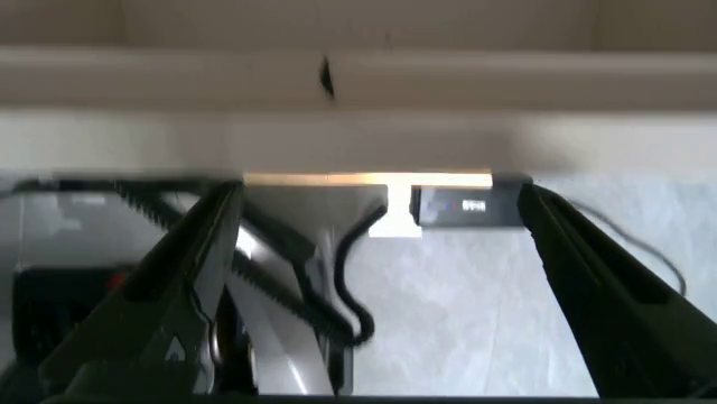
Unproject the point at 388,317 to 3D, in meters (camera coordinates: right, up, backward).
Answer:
(0.066, -0.250, -0.785)

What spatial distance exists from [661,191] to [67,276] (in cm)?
99.7

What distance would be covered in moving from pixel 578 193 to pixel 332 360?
0.558 metres

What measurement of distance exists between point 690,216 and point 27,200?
109.7 centimetres

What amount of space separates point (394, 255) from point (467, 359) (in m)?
0.346

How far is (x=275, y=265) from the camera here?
44.9cm

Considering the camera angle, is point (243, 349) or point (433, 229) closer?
point (243, 349)

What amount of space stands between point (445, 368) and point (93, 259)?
0.751 metres

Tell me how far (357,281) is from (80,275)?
1.511ft

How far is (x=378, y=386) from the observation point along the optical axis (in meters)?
0.884

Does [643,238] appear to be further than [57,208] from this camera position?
Yes

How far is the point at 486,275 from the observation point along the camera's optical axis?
746 mm

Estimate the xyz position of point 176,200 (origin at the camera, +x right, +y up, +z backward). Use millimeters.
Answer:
(-199, 0, -403)

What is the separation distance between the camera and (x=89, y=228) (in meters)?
0.410

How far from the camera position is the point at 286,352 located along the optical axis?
1.628ft

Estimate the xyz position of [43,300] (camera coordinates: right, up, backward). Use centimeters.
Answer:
(-38.0, -12.1, -44.0)

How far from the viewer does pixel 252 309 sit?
461mm

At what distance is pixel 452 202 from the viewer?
65.7cm

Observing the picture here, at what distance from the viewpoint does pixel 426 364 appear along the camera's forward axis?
852 mm

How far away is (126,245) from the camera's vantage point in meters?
0.419
